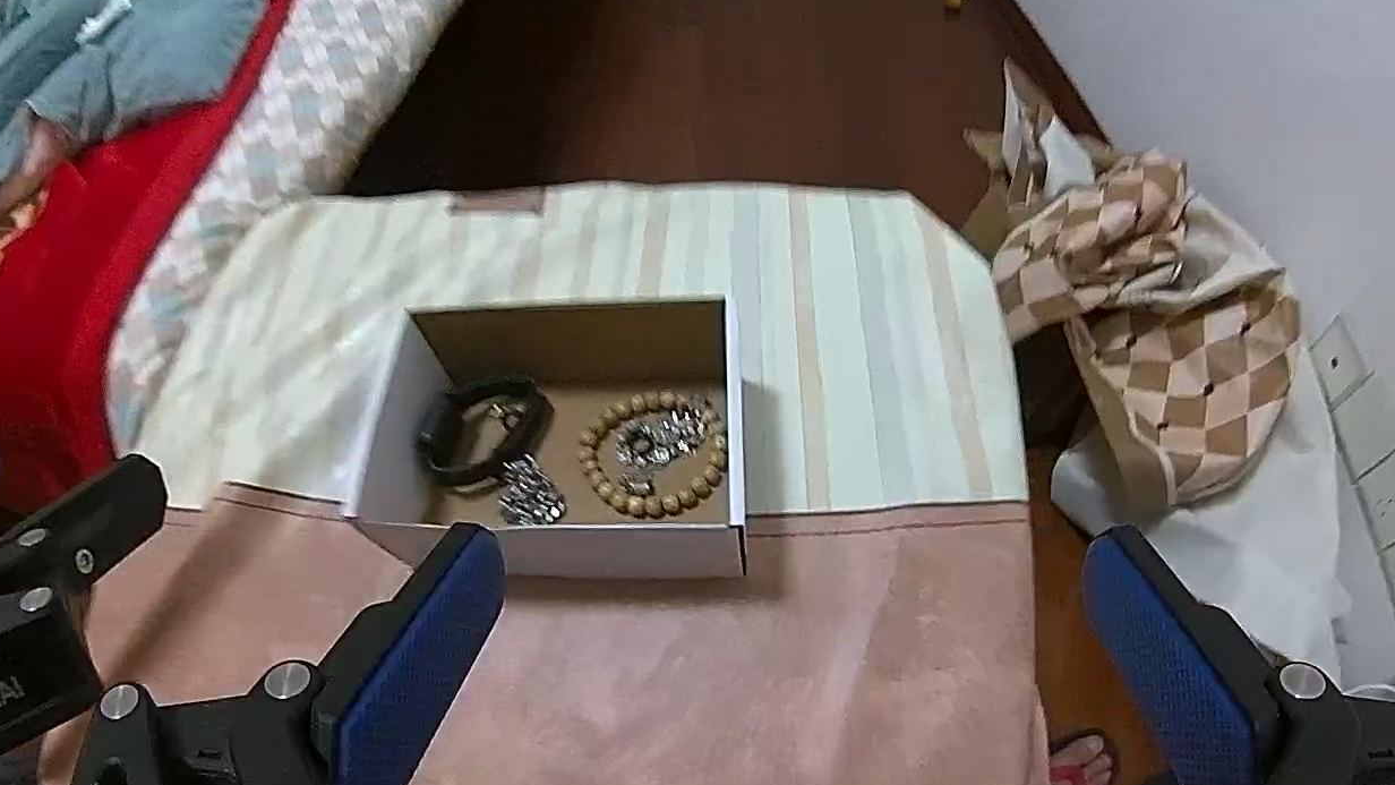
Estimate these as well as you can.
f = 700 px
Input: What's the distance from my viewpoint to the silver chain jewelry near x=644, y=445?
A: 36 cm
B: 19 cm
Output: A
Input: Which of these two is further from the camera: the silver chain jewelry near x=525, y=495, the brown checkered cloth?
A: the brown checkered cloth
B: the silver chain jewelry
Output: A
